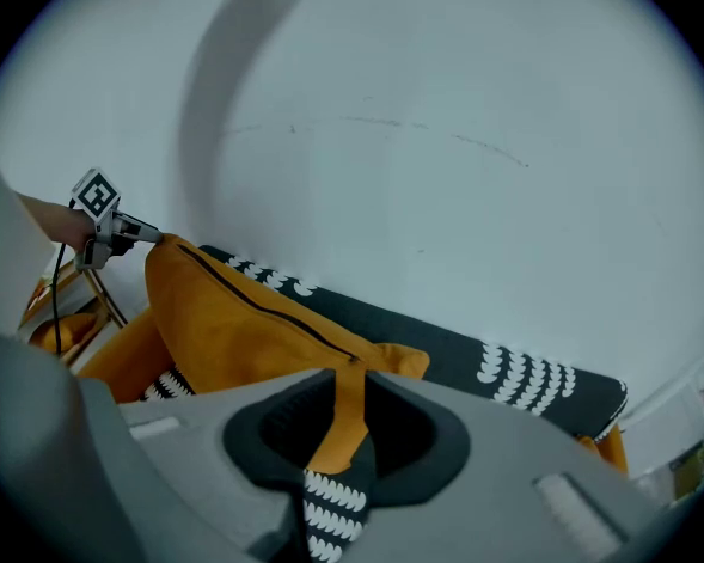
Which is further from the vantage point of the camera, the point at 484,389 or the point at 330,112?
the point at 484,389

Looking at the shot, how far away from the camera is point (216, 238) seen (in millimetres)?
418

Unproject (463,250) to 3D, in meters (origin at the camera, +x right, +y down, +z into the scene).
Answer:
(0.163, -0.046, 0.241)

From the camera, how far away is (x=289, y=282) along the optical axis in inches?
14.49

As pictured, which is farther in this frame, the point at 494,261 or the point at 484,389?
the point at 484,389

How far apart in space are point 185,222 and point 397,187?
24.85 inches

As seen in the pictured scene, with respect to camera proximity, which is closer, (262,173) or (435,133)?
(435,133)

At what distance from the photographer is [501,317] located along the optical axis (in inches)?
10.54

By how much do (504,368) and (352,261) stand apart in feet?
1.18

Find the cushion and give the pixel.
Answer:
[225, 328]

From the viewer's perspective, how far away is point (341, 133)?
21.1 centimetres

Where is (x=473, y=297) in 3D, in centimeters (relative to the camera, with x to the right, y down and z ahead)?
(20.4, 2.6, 27.0)

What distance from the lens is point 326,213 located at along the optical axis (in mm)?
285

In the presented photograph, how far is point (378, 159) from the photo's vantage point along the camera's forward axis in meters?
0.22

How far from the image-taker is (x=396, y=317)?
1.090 ft

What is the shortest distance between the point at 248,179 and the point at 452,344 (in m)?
0.50

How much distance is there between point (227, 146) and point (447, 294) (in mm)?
505

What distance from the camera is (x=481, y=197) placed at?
0.644 feet
